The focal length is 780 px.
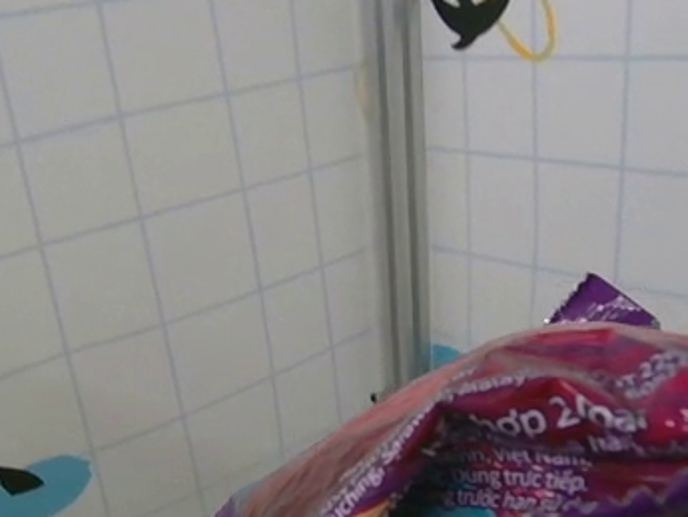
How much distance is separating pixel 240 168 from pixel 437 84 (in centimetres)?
18.2

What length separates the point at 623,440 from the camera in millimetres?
72

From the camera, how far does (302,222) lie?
0.671m

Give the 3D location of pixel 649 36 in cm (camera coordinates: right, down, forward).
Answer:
(19.2, -13.9, 54.4)

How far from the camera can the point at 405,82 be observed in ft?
2.221

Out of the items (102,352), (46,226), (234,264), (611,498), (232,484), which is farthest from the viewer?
(232,484)

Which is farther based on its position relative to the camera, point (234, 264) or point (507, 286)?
point (507, 286)

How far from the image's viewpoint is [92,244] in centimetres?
54.4

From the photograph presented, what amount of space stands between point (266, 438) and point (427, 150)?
290 mm

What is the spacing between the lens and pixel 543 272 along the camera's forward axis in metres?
0.652

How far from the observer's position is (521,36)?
61.1cm

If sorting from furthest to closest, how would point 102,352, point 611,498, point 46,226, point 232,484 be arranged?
point 232,484, point 102,352, point 46,226, point 611,498

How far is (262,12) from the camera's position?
0.603m

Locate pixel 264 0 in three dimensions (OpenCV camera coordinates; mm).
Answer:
(-61, -191, 602)

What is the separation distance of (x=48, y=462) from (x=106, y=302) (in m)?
0.129

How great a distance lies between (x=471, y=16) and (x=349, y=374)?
12.90 inches

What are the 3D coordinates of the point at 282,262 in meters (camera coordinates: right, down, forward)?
(-0.053, 0.004, 0.666)

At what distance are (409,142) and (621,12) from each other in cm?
19.7

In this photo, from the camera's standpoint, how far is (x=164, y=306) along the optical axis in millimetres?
595

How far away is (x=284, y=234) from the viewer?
662 mm

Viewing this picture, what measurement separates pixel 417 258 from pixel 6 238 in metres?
0.372

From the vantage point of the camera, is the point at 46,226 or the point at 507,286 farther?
the point at 507,286

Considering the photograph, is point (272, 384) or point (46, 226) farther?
point (272, 384)
